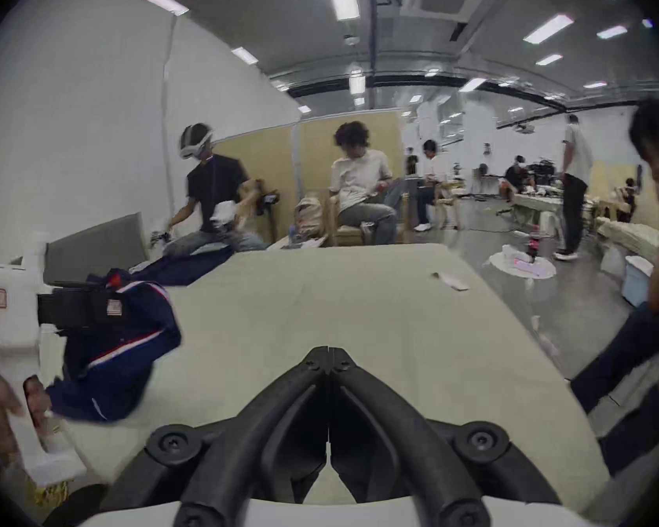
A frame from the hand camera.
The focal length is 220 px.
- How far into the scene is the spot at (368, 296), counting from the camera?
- Close to 64.0 centimetres.
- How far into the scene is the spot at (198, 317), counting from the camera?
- Close to 59.9 centimetres.
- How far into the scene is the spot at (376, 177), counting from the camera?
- Close to 167.0 centimetres.
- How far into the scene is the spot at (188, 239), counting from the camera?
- Close to 142.5 centimetres.
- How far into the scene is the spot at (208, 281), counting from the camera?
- Close to 85.9 centimetres.
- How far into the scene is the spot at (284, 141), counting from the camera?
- Close to 189.3 centimetres.
